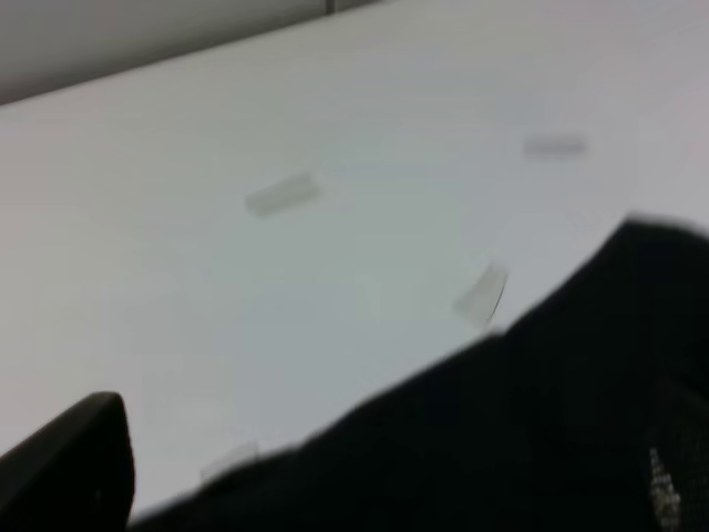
depth at point (x=267, y=67): 35.8 cm
point (x=519, y=213) distance from lens: 28.0 cm
point (x=347, y=235) vs point (x=198, y=320) nearer: point (x=198, y=320)
point (x=541, y=45) distance to camera: 40.0 cm
point (x=380, y=212) vs point (x=223, y=345) nearer: point (x=223, y=345)
measured distance point (x=198, y=320) to point (x=267, y=67): 18.3 cm
